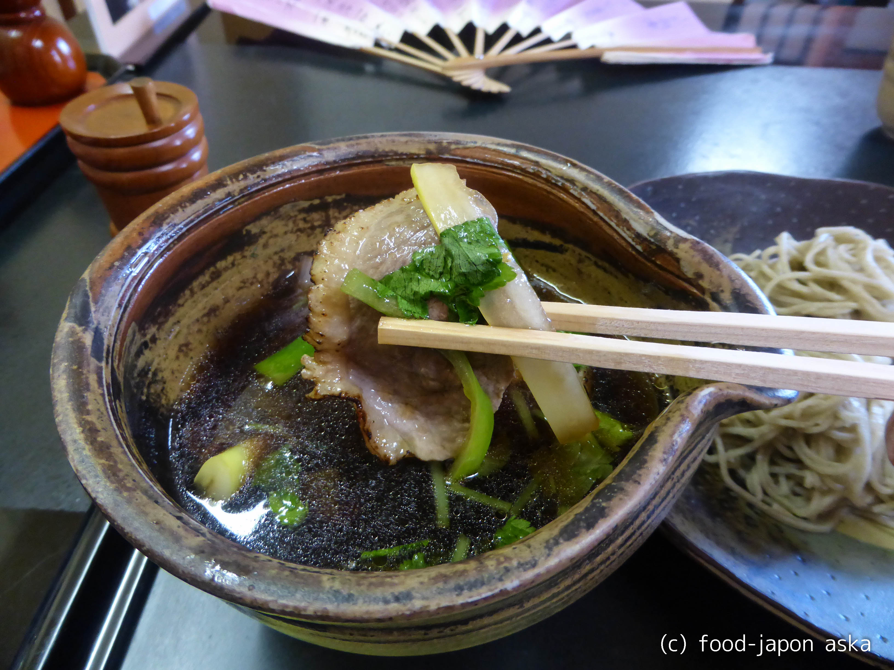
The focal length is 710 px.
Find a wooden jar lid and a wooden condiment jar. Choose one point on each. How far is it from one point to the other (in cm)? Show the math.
Wooden jar lid: at (127, 115), depth ≈ 27.5 cm
Wooden condiment jar: at (136, 143), depth ≈ 26.4 cm
Gap across the image ≈ 1.6 cm
Depth gap = 27.5 − 26.4 = 1.1 cm
Distance = √(gap across the image² + depth gap²) = √(1.6² + 1.1²) = 1.9 cm
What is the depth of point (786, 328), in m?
0.158
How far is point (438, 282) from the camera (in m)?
0.176
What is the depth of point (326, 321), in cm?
18.5
